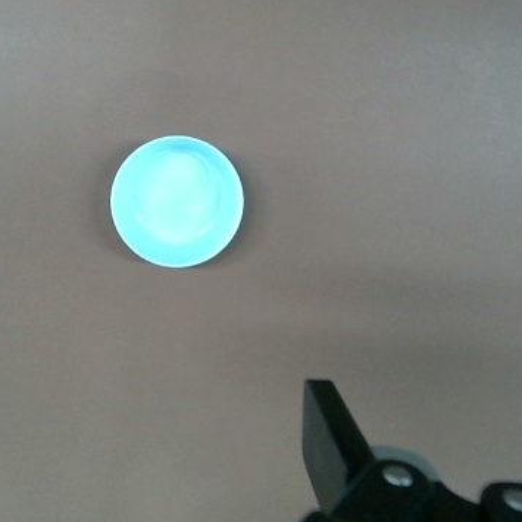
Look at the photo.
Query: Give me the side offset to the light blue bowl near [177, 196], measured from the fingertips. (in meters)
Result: 0.013 m right.
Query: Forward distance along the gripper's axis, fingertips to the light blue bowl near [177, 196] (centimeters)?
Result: 39.4 cm.
